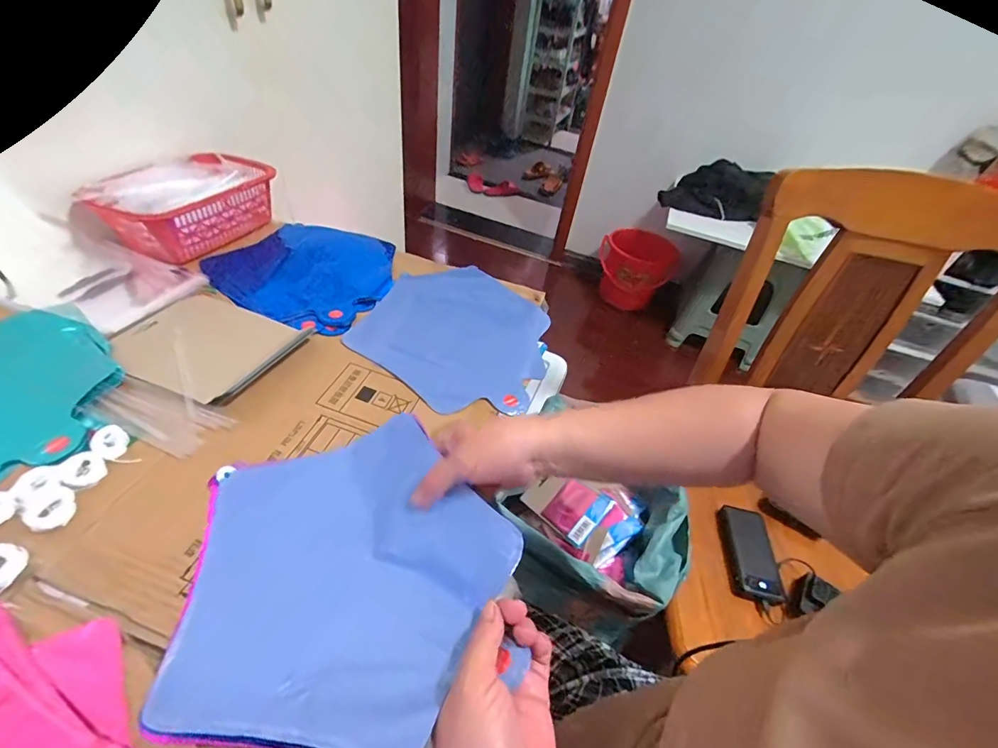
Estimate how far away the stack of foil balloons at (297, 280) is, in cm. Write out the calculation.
Edge pixels: (205, 258), (382, 297)
Real size ≈ 25.3 cm
Size in pixels = √((382 − 205)² + (297 − 258)²) = 181 px
Focal length ≈ 420 px
Depth = focal length × real size ÷ size in pixels = 420 × 25.3 ÷ 181 = 58.7 cm
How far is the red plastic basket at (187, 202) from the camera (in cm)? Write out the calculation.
Edge pixels: (94, 215), (274, 169)
Real size ≈ 26.3 cm
Size in pixels = √((274 − 94)² + (215 − 169)²) = 186 px
Depth = focal length × real size ÷ size in pixels = 420 × 26.3 ÷ 186 = 59.4 cm
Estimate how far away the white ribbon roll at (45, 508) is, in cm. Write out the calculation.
Edge pixels: (21, 509), (76, 509)
Real size ≈ 4.1 cm
Size in pixels = 76 − 21 = 55 px
Depth = focal length × real size ÷ size in pixels = 420 × 4.1 ÷ 55 = 31.3 cm
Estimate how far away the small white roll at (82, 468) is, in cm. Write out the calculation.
Edge pixels: (59, 478), (106, 462)
Real size ≈ 3.9 cm
Size in pixels = √((106 − 59)² + (478 − 462)²) = 50 px
Depth = focal length × real size ÷ size in pixels = 420 × 3.9 ÷ 50 = 32.8 cm
